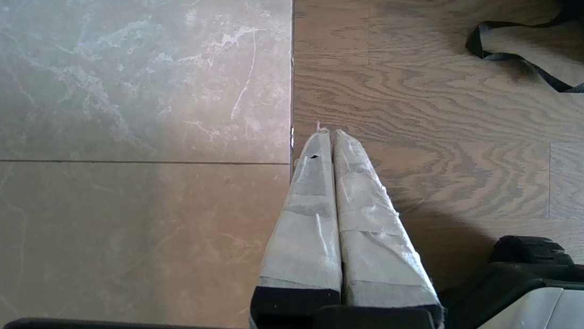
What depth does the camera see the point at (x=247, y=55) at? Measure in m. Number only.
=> 0.59
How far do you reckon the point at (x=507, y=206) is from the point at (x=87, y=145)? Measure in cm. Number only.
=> 74
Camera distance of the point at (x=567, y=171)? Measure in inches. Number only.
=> 22
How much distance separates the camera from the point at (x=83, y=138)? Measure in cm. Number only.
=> 61
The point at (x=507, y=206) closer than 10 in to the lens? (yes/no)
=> no
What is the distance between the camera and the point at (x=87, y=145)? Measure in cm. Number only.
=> 60
